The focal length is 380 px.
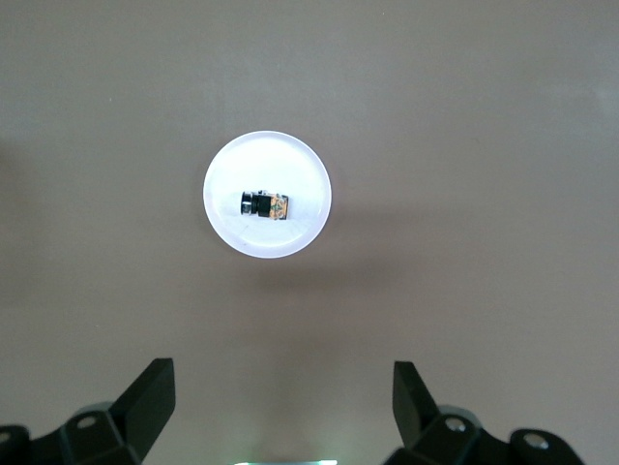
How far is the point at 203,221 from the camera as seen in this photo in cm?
56.7

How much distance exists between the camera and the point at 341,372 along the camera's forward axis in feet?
2.06

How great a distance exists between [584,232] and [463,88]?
11.99 inches

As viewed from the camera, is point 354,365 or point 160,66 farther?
point 354,365

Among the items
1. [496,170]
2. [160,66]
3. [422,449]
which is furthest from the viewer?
[496,170]

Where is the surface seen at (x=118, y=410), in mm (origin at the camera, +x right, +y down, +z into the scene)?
(-60, 54, 114)

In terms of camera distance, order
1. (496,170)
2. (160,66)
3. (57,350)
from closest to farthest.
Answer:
1. (160,66)
2. (496,170)
3. (57,350)

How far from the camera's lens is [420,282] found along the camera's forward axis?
1.966 feet

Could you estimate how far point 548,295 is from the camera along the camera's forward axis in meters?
0.61

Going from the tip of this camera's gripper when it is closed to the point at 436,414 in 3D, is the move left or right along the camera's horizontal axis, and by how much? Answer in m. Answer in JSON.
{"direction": "right", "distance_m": 0.049}

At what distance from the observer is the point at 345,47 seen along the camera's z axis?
0.52 metres

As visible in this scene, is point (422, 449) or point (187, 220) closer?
point (422, 449)

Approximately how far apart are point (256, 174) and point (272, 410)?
0.40m

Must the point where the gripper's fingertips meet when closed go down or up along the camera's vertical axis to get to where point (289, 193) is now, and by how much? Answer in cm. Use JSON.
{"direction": "up", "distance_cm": 12.0}

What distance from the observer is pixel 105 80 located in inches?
20.45

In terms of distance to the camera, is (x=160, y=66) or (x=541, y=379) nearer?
(x=160, y=66)

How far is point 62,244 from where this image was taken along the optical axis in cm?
56.7

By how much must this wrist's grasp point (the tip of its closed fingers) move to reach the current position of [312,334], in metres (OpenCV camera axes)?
(0.012, 0.105, 0.448)

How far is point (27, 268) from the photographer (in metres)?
0.57

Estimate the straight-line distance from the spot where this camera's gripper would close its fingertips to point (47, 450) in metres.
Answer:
0.09

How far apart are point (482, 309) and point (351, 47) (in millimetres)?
454

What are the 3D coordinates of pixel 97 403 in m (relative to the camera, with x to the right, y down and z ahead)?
(-0.362, 0.286, 0.626)

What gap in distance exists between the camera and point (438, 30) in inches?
20.48

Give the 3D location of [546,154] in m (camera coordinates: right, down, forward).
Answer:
(0.356, -0.120, 0.562)

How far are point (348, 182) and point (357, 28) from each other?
0.21m

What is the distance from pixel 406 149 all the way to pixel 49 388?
2.283 ft

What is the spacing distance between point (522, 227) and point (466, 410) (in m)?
0.33
